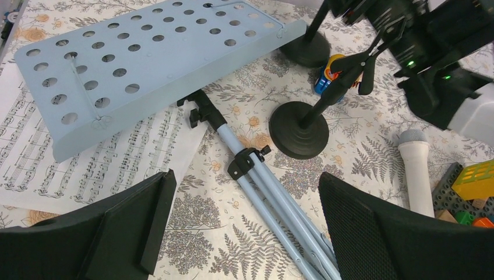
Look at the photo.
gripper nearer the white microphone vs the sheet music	The sheet music.
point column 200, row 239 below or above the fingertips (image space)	Below.
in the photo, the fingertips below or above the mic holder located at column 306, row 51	Below.
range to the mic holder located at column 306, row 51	0.481 m.
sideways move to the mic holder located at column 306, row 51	0.113 m to the right.
